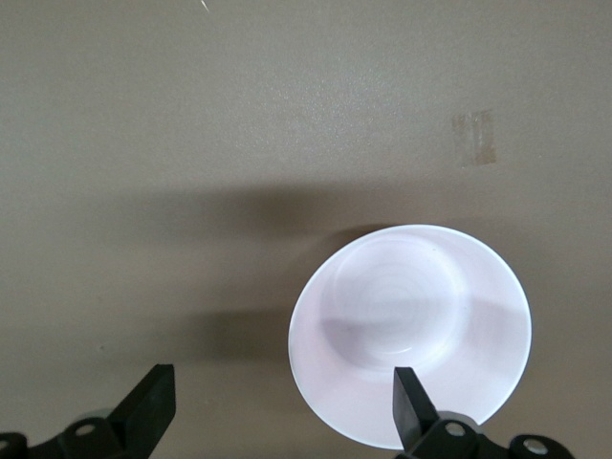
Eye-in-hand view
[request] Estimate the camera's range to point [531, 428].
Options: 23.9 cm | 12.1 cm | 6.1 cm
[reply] 23.9 cm
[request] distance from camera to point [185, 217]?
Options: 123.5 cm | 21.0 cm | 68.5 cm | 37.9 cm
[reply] 21.0 cm
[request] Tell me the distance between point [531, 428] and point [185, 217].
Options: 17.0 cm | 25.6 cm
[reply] 25.6 cm
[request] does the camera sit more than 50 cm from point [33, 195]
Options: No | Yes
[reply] No
